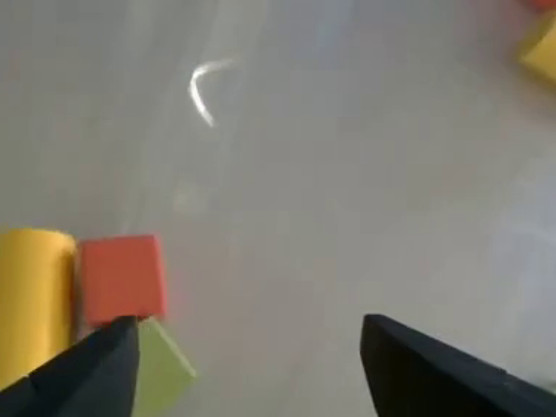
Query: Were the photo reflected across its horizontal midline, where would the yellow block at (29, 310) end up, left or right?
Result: Left
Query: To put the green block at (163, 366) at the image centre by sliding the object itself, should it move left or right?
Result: Right
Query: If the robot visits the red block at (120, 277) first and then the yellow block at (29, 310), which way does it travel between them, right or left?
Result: Left
